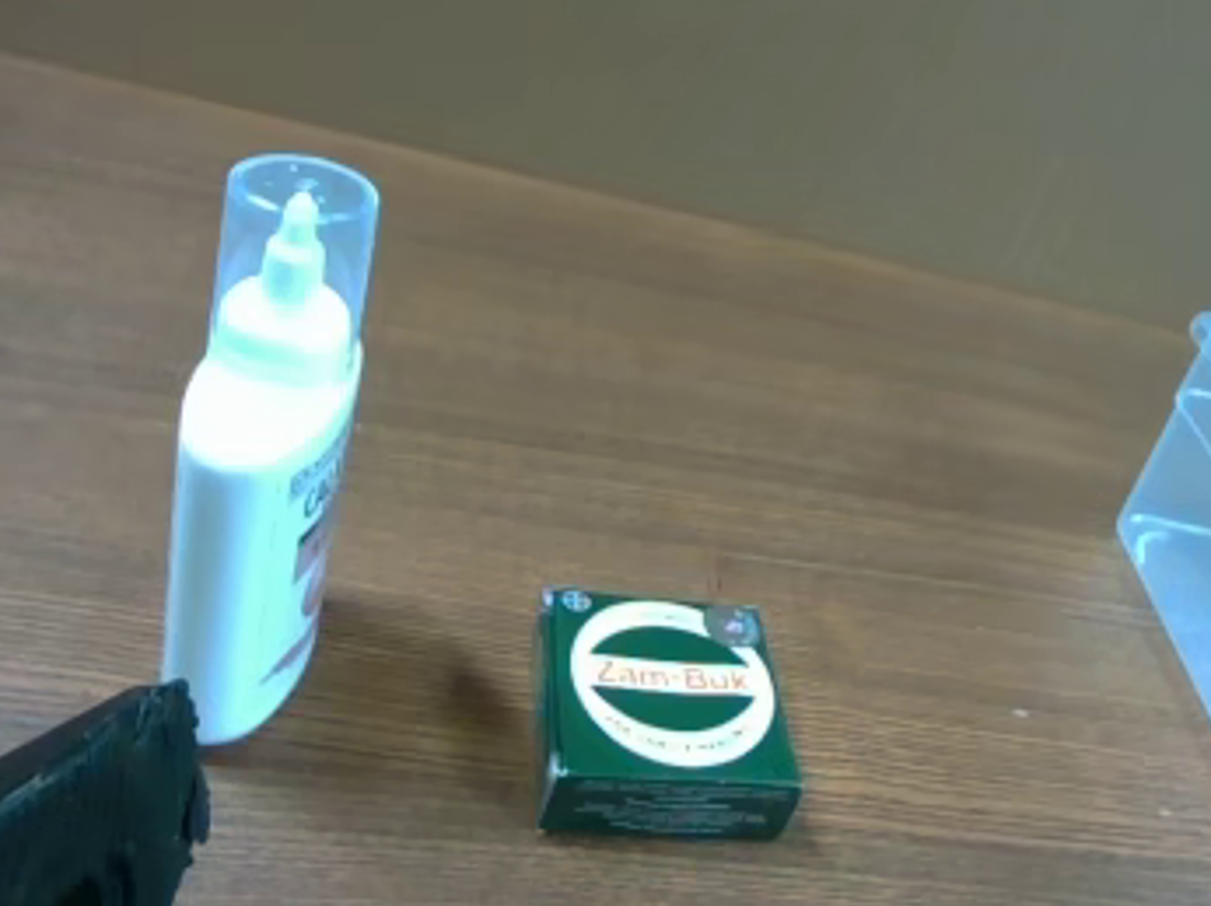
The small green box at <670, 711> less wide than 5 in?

yes

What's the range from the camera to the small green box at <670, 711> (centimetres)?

It's 28.9 cm away.

